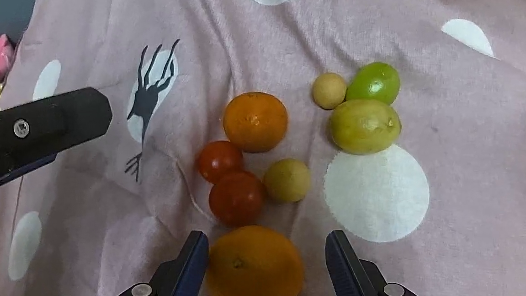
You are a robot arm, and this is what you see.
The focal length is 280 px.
Vertical direction in the photo, the small tan fruit at pixel (287, 185) to the green fruit at pixel (374, 83): up.
The small tan fruit at pixel (287, 185) is placed, relative to the green fruit at pixel (374, 83), to the left in this shot.
